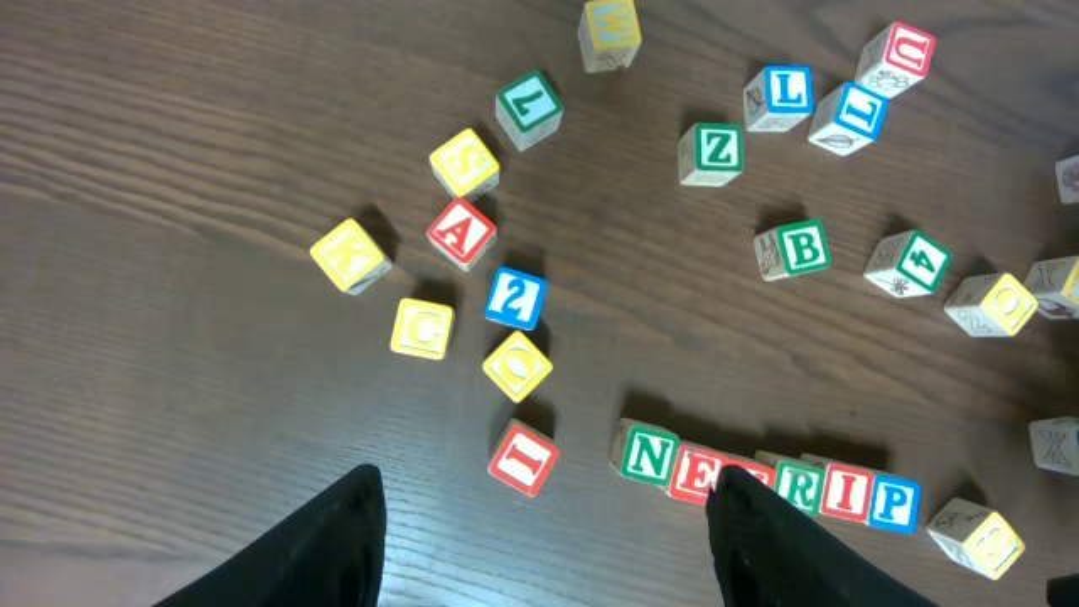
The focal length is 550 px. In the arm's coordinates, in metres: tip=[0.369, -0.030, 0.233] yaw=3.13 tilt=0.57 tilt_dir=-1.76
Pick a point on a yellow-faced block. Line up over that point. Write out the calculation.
Yellow-faced block: pixel (518, 368)
Spot straight below the gripper: (495, 399)
Error right in the picture ≈ 0.011 m
Error up in the picture ≈ 0.019 m
Picture right, in the arm's axes = (cos(yaw), sin(yaw)) = (cos(3.13), sin(3.13)) = (-1.000, 0.012)
Picture up, in the arm's axes = (-sin(yaw), cos(yaw)) = (-0.012, -1.000)
Move = error right × picture right + error up × picture up = 0.011 × (-1.000, 0.012) + 0.019 × (-0.012, -1.000) = (-0.011, -0.019) m
Target = tip + move = (0.369, -0.030) + (-0.011, -0.019) = (0.358, -0.049) m
Distance to move = √((-0.011)² + (-0.019)²) = 0.022 m
Lined up before moving (within 0.02 m)? 0.022 ≥ 0.02, so no
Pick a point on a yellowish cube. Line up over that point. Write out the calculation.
Yellowish cube: pixel (354, 262)
Spot straight below the gripper: (495, 399)
Error right in the picture ≈ -0.080 m
Error up in the picture ≈ 0.076 m
Picture right, in the arm's axes = (cos(yaw), sin(yaw)) = (cos(3.13), sin(3.13)) = (-1.000, 0.012)
Picture up, in the arm's axes = (-sin(yaw), cos(yaw)) = (-0.012, -1.000)
Move = error right × picture right + error up × picture up = -0.080 × (-1.000, 0.012) + 0.076 × (-0.012, -1.000) = (0.079, -0.077) m
Target = tip + move = (0.369, -0.030) + (0.079, -0.077) = (0.448, -0.107) m
Distance to move = √(0.079² + (-0.077)²) = 0.110 m
Lined up before moving (within 0.02 m)? 0.110 ≥ 0.02, so no
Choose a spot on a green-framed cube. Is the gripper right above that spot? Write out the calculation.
Green-framed cube: pixel (713, 140)
Spot straight below the gripper: (495, 399)
Error right in the picture ≈ 0.126 m
Error up in the picture ≈ 0.155 m
Picture right, in the arm's axes = (cos(yaw), sin(yaw)) = (cos(3.13), sin(3.13)) = (-1.000, 0.012)
Picture up, in the arm's axes = (-sin(yaw), cos(yaw)) = (-0.012, -1.000)
Move = error right × picture right + error up × picture up = 0.126 × (-1.000, 0.012) + 0.155 × (-0.012, -1.000) = (-0.128, -0.153) m
Target = tip + move = (0.369, -0.030) + (-0.128, -0.153) = (0.241, -0.183) m
Distance to move = √((-0.128)² + (-0.153)²) = 0.199 m
Lined up (within 0.02 m)? 0.199 ≥ 0.02, so no
